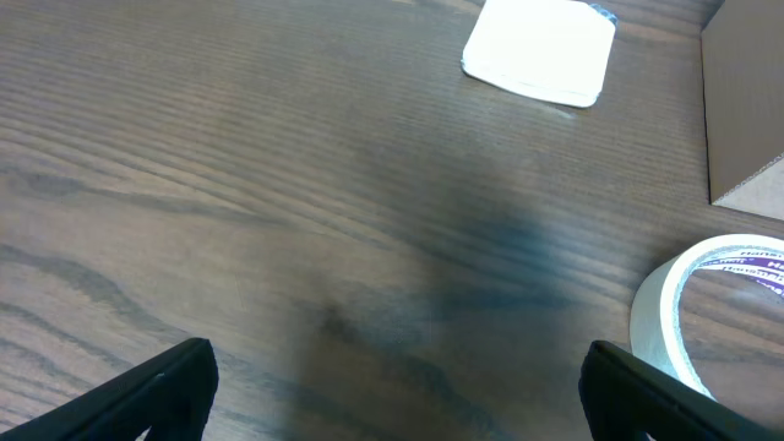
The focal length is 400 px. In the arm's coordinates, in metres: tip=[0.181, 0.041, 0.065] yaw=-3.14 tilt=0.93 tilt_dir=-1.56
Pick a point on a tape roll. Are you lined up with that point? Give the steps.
Tape roll: at (747, 255)
Going straight down, the gripper lands at: (394, 389)
Error right in the image ≈ 0.152 m
Error up in the image ≈ 0.052 m
Image right, in the arm's axes = (cos(yaw), sin(yaw)) = (cos(-3.14), sin(-3.14)) = (-1.000, -0.002)
Image up, in the arm's axes = (-sin(yaw), cos(yaw)) = (0.002, -1.000)
Move = error right × image right + error up × image up = 0.152 × (-1.000, -0.002) + 0.052 × (0.002, -1.000) = (-0.152, -0.052) m
New position = tip + move = (0.181, 0.041) + (-0.152, -0.052) = (0.029, -0.011) m
Length of the move = √((-0.152)² + (-0.052)²) = 0.161 m
Lined up (within 0.02 m)? 0.161 ≥ 0.02, so no
